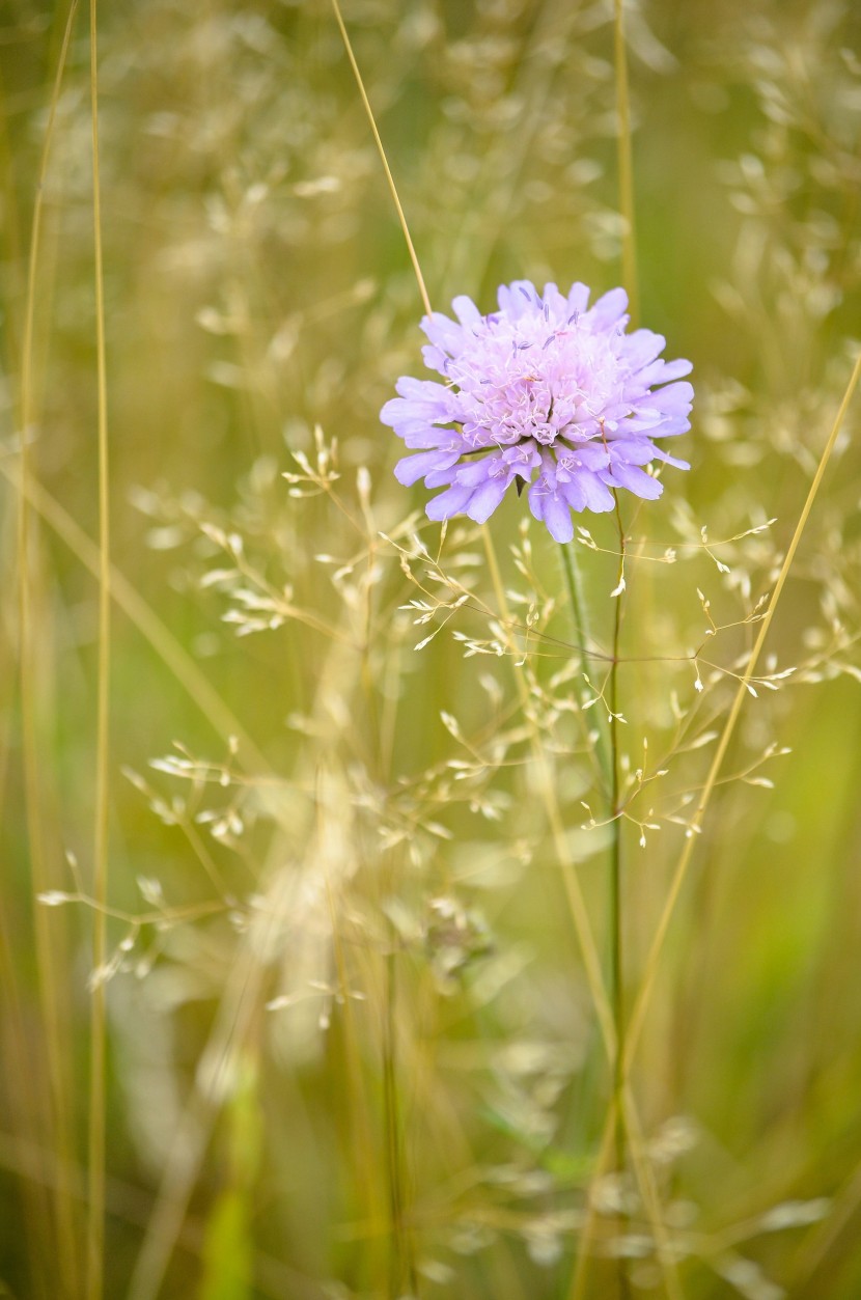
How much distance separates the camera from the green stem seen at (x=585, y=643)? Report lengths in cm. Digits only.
15.1
